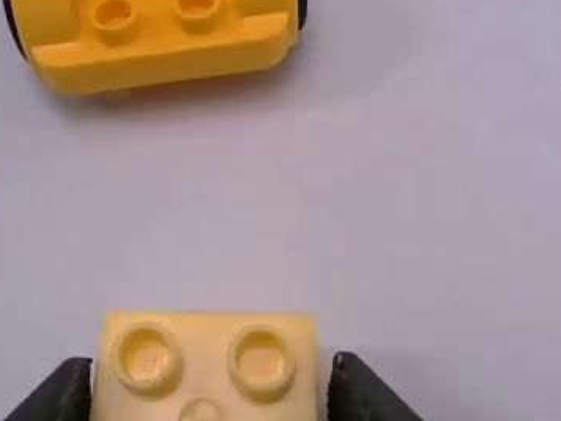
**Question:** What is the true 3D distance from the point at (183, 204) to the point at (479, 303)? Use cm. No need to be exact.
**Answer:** 6 centimeters

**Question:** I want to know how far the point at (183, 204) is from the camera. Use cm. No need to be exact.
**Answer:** 12 centimeters

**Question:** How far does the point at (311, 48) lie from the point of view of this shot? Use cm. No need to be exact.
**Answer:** 14 centimeters

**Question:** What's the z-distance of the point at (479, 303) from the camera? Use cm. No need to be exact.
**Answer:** 12 centimeters

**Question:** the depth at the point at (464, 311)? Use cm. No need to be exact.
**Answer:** 11 centimeters

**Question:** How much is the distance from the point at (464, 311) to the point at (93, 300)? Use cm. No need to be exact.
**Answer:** 7 centimeters

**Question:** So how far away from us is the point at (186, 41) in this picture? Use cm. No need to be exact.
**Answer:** 12 centimeters

